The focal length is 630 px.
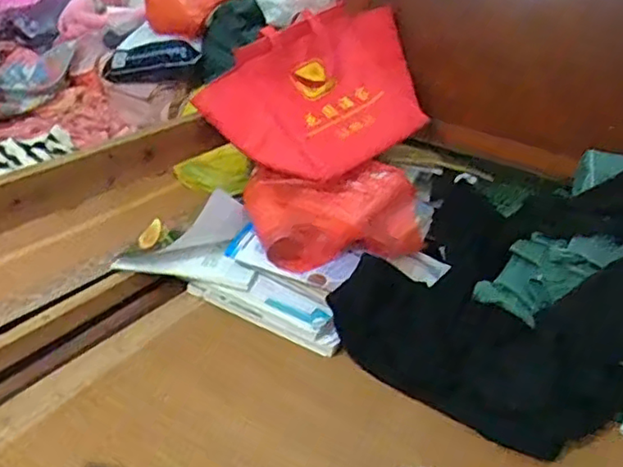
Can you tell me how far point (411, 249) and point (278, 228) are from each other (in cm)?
23.8

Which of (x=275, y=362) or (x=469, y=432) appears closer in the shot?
(x=469, y=432)

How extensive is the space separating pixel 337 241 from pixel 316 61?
1.066 ft

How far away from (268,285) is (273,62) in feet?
1.265

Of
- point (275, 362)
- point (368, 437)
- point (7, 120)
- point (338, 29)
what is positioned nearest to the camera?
point (368, 437)

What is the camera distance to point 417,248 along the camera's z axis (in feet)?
3.614

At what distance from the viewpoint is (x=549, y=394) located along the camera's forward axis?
0.902m

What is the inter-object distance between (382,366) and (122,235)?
55.6 cm

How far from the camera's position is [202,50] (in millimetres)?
1353

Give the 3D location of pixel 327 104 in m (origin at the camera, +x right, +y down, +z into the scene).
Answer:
(0.028, -0.225, 1.104)

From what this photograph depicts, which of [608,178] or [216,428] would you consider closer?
[216,428]

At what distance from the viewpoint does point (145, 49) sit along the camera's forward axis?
140.2 cm

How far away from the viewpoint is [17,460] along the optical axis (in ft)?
2.509

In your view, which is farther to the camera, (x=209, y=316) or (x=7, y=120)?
(x=7, y=120)

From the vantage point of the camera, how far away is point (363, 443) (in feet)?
2.727

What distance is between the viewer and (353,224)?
1.058m

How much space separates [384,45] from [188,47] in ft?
1.461

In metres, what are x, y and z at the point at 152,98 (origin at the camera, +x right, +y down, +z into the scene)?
(-0.361, -0.306, 1.434)

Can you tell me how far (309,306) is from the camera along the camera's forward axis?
100.7 centimetres

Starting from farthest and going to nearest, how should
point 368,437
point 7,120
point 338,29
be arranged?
point 7,120 → point 338,29 → point 368,437

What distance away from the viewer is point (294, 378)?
3.061ft

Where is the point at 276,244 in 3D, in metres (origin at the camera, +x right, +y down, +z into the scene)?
(-0.056, 0.018, 1.019)

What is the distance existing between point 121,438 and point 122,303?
0.902 feet
